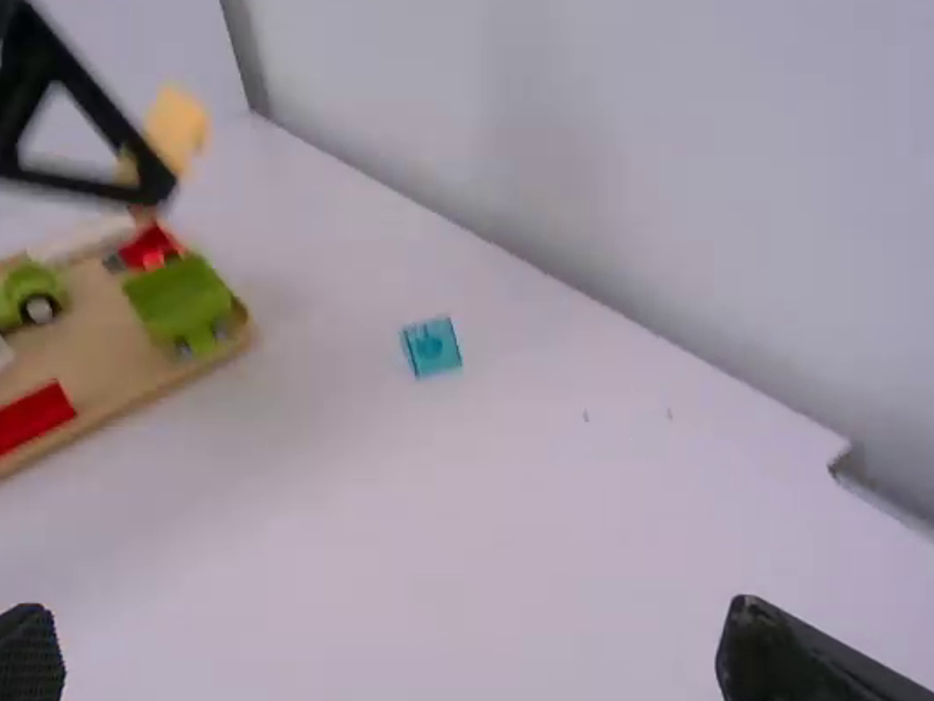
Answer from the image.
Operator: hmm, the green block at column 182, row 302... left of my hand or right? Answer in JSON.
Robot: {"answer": "left"}
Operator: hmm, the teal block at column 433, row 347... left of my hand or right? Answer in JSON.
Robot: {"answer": "right"}
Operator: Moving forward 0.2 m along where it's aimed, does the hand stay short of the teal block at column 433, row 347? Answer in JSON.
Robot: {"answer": true}
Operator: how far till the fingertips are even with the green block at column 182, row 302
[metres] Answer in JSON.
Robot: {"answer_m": 0.391}
